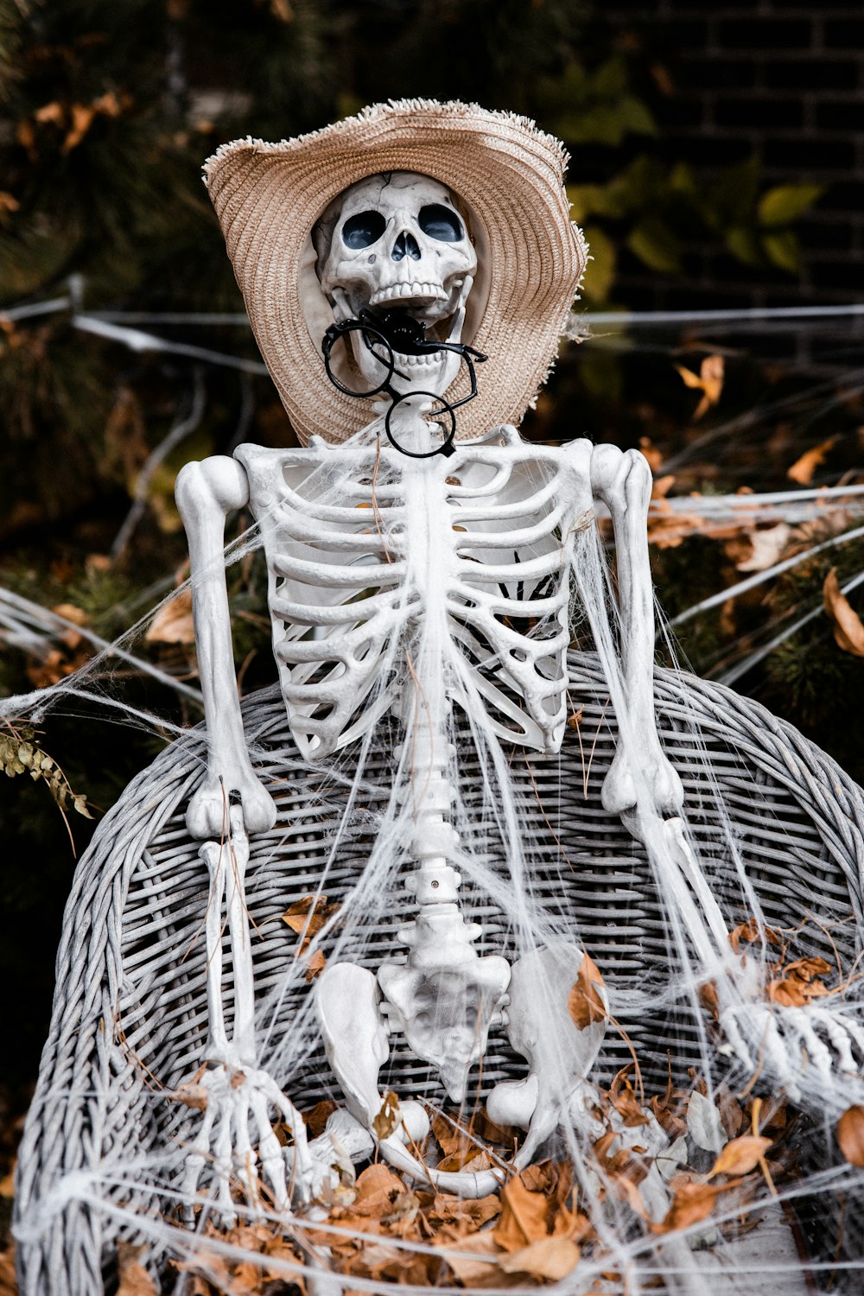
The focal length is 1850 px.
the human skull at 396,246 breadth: 0.5 feet
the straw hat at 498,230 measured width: 1.1 feet
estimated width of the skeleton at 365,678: 1.3 feet
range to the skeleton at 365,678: 5.5 feet
